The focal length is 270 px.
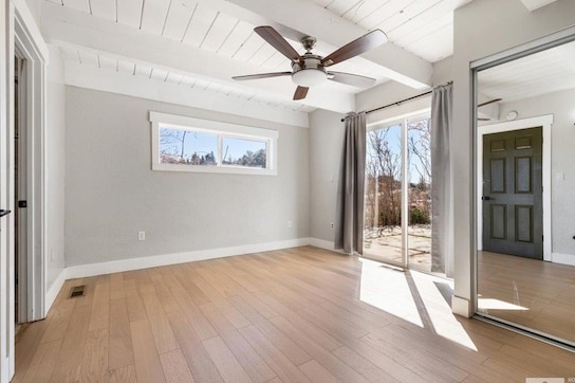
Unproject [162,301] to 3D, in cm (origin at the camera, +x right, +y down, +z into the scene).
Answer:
(-122, 107, 269)

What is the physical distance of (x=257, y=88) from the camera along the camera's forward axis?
3484 millimetres

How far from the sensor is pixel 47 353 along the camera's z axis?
72.9 inches

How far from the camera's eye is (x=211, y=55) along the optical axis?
302 centimetres

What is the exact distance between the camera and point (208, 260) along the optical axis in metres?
4.14

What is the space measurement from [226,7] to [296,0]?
593mm

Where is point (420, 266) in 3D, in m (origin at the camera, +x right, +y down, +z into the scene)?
(1.81, 1.01, 3.58)

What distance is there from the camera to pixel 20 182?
86.8 inches

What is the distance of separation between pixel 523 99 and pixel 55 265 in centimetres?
467

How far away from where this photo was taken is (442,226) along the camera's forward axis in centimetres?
309

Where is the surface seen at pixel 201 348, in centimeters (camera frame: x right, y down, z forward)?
(-59, 107, 189)

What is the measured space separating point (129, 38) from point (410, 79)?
2991mm

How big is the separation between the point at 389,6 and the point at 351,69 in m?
1.10

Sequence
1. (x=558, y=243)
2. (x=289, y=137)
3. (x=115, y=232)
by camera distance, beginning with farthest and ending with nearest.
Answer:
(x=289, y=137) > (x=115, y=232) > (x=558, y=243)

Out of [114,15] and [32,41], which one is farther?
[114,15]

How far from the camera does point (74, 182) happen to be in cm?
334

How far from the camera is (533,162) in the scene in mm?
2140

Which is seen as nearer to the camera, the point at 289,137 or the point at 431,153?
the point at 431,153

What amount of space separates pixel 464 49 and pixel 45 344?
13.2 ft

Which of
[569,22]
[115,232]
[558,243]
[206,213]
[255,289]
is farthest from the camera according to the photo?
[206,213]

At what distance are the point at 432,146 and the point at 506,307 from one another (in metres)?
1.78

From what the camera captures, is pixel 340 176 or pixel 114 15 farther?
pixel 340 176

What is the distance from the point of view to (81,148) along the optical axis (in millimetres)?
3378
